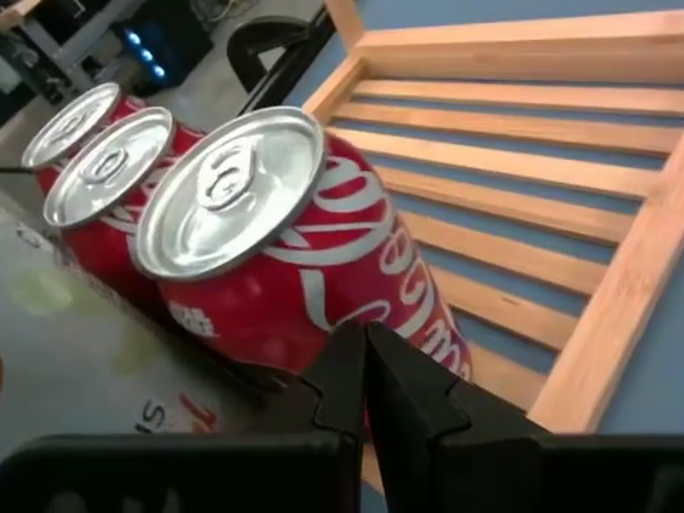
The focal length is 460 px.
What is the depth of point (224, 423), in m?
0.133
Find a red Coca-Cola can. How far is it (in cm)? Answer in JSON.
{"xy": [277, 250], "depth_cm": 10.2}
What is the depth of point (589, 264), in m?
0.196
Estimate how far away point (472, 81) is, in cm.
31.5
